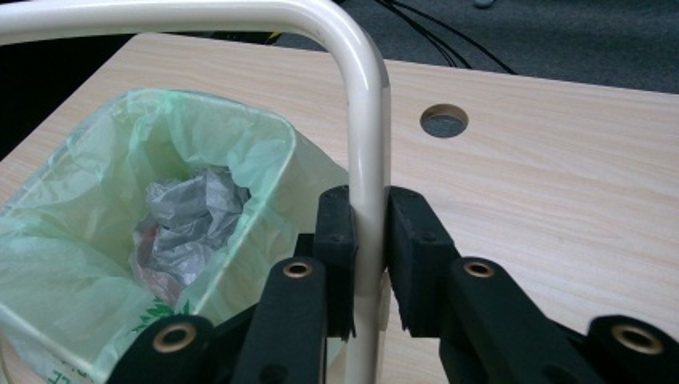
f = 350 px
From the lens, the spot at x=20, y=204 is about twenty-one centimetres away.
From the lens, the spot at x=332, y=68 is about forty-five centimetres away.
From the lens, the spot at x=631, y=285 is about twenty-six centimetres away.
